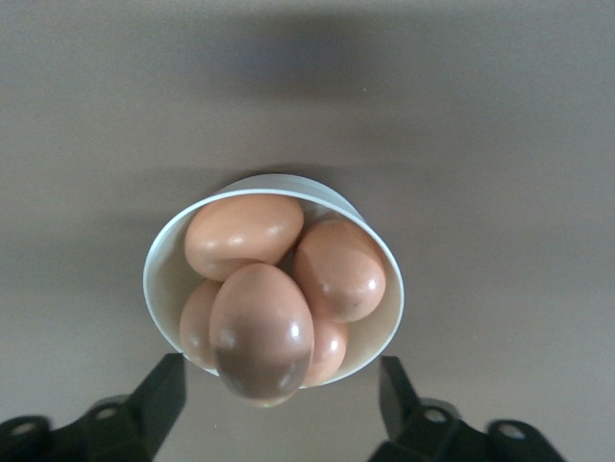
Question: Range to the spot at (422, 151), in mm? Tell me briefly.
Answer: Roughly 180 mm.

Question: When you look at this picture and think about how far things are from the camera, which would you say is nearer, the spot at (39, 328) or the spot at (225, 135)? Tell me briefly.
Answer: the spot at (225, 135)

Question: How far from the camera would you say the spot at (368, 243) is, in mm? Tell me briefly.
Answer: Around 164 mm.

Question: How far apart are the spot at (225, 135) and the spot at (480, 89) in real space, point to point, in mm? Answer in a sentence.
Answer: It comes to 119 mm.

